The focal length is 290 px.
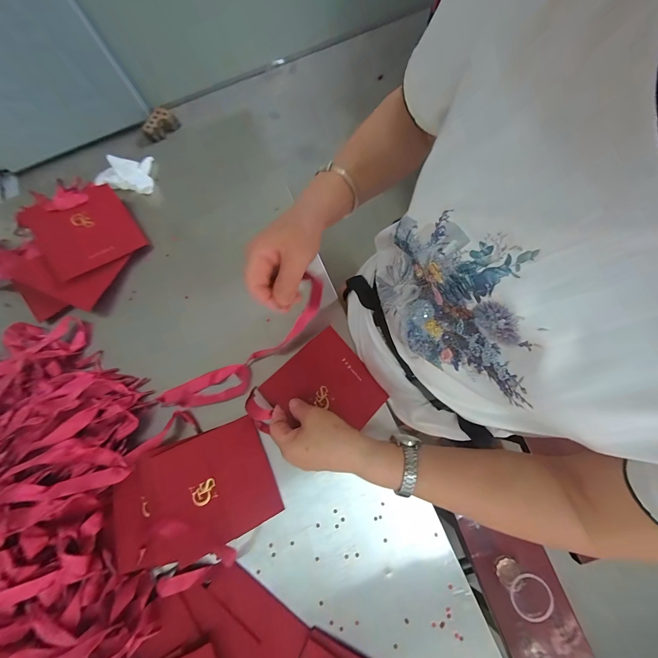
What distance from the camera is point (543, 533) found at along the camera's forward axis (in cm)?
23.4

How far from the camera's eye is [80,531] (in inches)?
14.00

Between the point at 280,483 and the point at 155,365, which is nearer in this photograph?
the point at 280,483

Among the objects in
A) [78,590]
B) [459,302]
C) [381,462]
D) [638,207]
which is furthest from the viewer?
[78,590]

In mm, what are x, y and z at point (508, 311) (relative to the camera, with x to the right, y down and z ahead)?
(117, -11, 187)

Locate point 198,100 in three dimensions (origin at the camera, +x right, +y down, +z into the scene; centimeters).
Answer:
(-73.6, -128.3, 160.9)

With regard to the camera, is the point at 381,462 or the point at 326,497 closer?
the point at 381,462

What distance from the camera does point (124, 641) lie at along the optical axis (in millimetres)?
341

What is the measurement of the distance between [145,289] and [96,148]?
1.87m

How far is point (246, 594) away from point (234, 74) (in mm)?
2244

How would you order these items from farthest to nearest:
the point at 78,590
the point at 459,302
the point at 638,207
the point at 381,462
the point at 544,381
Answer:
the point at 78,590 → the point at 381,462 → the point at 459,302 → the point at 544,381 → the point at 638,207

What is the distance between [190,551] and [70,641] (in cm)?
14.8

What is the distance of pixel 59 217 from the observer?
481mm

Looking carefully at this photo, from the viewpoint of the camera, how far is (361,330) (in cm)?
40.9

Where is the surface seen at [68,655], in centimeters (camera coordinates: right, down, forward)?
(-29.5, 36.9, 32.4)

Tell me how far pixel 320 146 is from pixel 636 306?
192.7 centimetres

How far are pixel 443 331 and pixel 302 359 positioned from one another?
20.0 cm

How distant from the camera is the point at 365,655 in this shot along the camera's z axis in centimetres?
35.9

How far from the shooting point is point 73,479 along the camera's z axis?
361mm

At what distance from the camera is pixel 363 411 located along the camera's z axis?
1.335ft

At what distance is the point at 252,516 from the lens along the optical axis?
386 mm

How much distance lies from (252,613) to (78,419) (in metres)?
0.34
